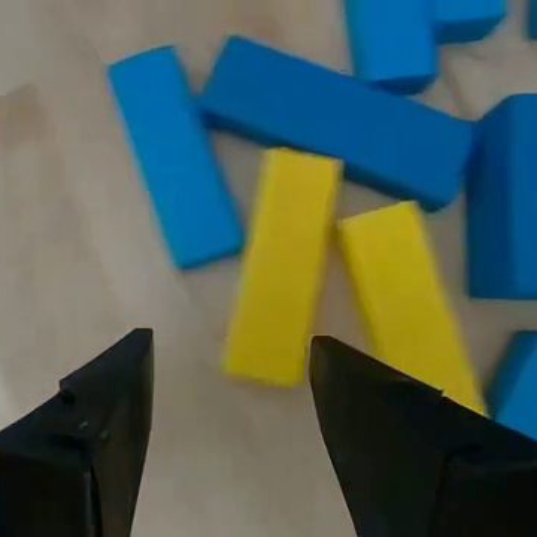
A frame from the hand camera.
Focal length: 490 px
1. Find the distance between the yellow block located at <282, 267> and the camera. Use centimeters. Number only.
15.3
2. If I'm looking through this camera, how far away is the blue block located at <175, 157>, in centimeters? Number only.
15.9
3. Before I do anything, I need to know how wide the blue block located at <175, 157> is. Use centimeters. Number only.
2.4
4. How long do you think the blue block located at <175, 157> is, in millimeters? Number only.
76
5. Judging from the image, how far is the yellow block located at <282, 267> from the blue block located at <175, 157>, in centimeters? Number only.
5.0
